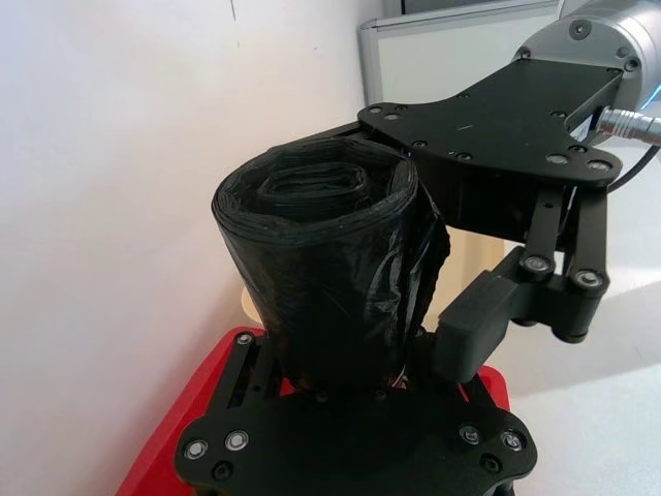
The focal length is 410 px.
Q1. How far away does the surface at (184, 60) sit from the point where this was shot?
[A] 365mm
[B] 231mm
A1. A

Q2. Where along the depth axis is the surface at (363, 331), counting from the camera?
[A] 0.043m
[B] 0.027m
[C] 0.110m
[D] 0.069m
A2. C

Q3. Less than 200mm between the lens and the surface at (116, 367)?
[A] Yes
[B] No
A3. B

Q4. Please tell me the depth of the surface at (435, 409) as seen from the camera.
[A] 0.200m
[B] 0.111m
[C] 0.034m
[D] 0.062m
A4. B

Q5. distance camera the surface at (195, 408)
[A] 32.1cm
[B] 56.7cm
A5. A

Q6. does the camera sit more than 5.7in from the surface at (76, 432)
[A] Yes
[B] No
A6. A

